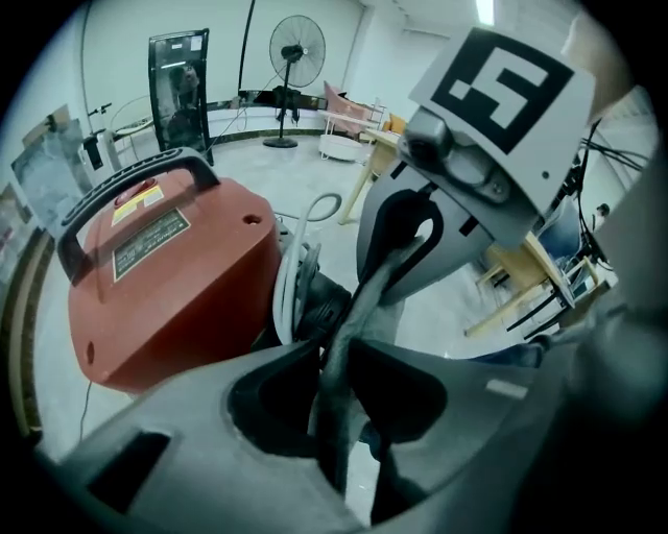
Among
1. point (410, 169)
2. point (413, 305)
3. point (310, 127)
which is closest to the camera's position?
point (410, 169)

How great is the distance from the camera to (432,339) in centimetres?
53.1

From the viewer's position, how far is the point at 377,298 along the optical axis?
0.408ft

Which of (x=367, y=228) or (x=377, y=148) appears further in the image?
(x=377, y=148)

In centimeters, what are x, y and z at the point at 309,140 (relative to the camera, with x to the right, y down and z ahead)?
(-31.3, -172.0, 188.7)

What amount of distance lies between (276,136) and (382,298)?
256.3cm

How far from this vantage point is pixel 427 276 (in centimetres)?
10.0

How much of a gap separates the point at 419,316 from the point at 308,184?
1040 mm

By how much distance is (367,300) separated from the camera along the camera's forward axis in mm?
121

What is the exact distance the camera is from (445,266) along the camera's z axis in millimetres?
89

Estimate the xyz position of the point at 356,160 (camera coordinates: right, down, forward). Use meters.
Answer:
(0.290, -1.194, 1.645)

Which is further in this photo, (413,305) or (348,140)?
(348,140)

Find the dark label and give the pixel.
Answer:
(149,245)

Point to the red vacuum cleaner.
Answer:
[199,314]

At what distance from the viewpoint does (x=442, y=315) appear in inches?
23.99

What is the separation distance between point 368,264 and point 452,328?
73.8 cm

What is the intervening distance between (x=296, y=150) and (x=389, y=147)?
4.689ft

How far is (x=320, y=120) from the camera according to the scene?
2047 millimetres

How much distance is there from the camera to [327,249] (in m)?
0.695
